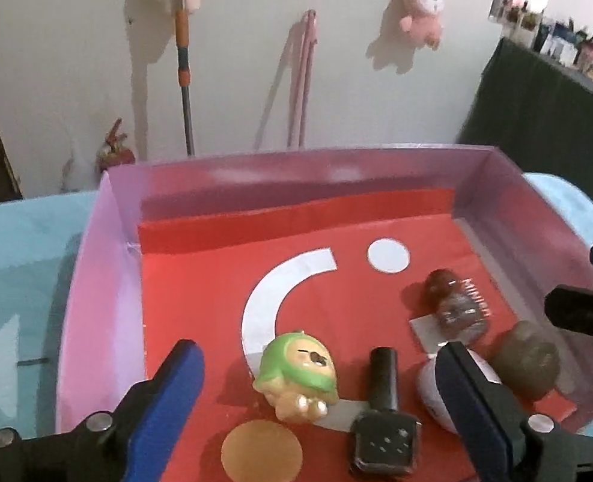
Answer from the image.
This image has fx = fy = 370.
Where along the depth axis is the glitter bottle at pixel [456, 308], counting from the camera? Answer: Around 9 in.
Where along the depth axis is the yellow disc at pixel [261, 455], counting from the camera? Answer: Around 6 in.
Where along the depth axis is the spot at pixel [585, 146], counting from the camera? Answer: Around 34 in.
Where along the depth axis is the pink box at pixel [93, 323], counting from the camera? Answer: Around 6 in.
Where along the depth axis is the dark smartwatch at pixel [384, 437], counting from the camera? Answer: Around 6 in.
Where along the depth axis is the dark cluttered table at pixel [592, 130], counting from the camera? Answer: Around 33 in.
